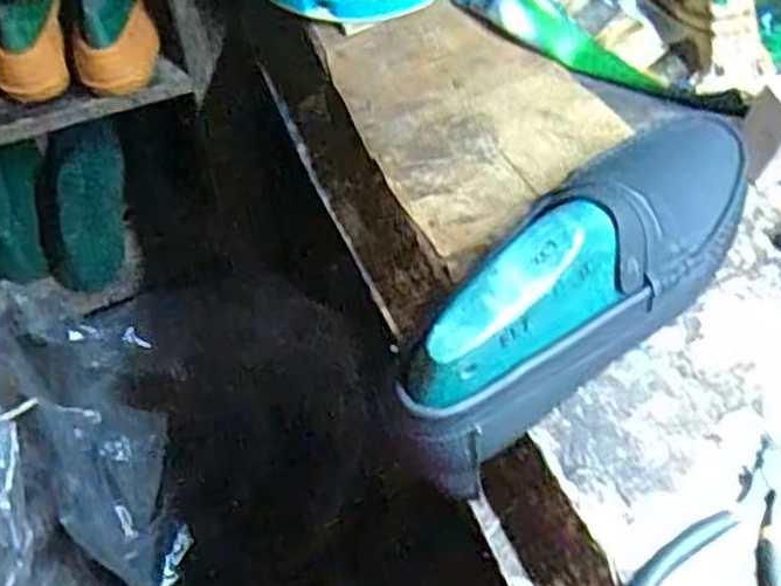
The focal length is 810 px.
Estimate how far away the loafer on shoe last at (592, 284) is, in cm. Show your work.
Edges: (400, 442), (743, 139)
Physical size: about 24.6 cm
Size in the image = sqrt((743 - 400)^2 + (442 - 139)^2) = 458 px
Depth = focal length * physical size / size in the image = 810 * 24.6 / 458 = 43.5 cm
